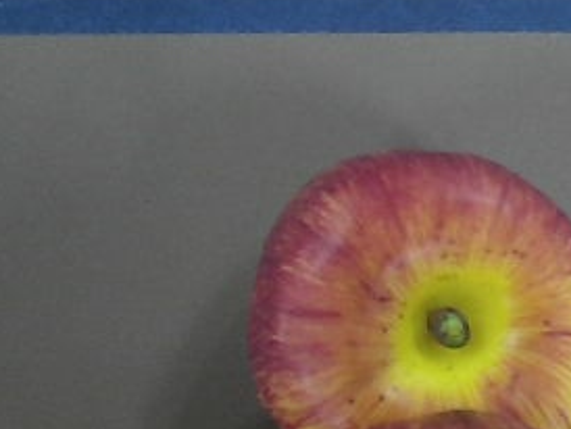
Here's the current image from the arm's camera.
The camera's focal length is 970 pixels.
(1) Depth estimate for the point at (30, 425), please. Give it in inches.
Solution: ~9 in
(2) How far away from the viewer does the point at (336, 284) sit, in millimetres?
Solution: ~178 mm
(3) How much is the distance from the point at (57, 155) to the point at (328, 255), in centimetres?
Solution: ~8 cm
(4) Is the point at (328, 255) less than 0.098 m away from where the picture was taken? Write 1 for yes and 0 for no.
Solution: 0
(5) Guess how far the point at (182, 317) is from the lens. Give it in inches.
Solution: ~9 in
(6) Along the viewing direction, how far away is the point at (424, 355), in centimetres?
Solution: ~18 cm
